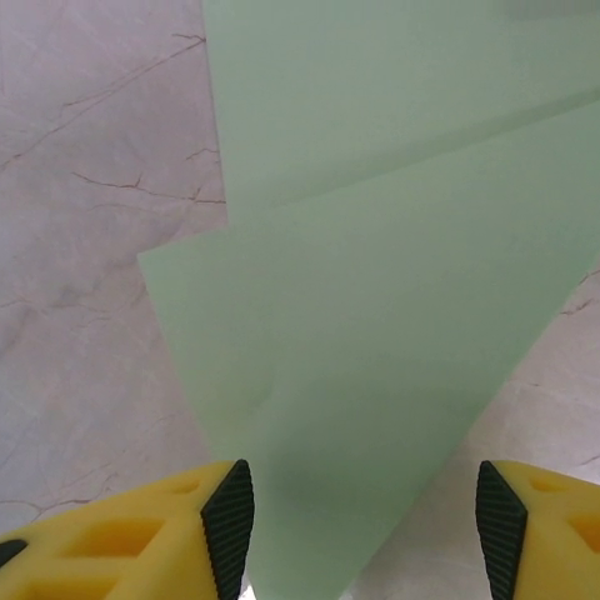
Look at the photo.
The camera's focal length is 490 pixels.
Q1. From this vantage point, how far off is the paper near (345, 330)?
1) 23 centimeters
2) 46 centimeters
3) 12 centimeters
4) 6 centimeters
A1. 3) 12 centimeters

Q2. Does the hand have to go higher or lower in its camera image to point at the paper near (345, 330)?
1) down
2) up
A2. 2) up

